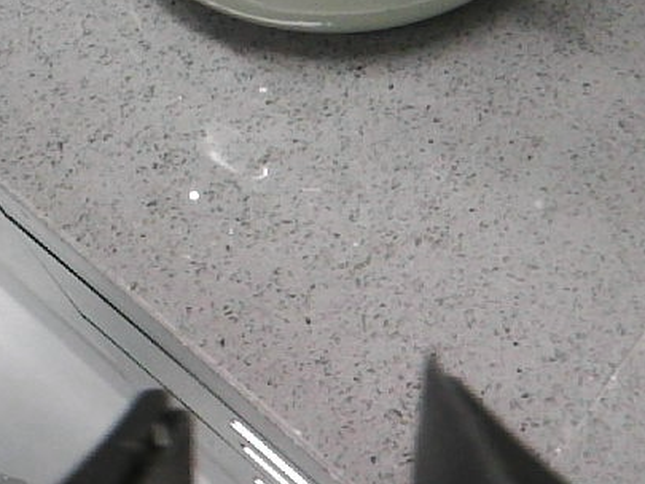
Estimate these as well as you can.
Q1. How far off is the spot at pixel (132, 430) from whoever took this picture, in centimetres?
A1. 9.8 cm

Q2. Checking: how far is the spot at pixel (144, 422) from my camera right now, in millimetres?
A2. 99 mm

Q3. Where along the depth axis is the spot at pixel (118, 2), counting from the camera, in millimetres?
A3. 383 mm

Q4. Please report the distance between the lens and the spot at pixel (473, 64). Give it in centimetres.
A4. 36.9 cm

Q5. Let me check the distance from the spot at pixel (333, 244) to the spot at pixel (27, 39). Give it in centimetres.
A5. 18.3 cm

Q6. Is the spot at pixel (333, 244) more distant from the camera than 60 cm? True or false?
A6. False

